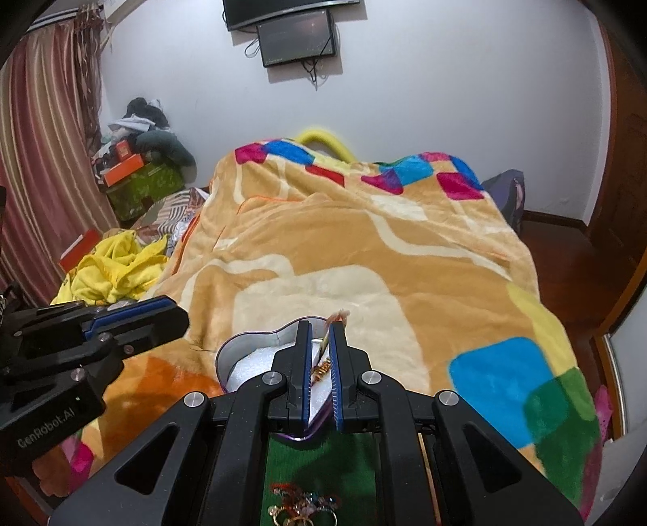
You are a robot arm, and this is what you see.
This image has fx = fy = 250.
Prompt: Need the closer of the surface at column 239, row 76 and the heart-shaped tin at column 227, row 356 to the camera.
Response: The heart-shaped tin at column 227, row 356.

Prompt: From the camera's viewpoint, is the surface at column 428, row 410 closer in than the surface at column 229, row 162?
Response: Yes.

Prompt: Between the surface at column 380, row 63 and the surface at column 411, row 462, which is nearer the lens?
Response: The surface at column 411, row 462.

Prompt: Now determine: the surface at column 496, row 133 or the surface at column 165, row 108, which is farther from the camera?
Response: The surface at column 165, row 108.

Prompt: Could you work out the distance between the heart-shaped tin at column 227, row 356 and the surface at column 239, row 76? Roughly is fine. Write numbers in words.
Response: One thousand five hundred forty-one millimetres.

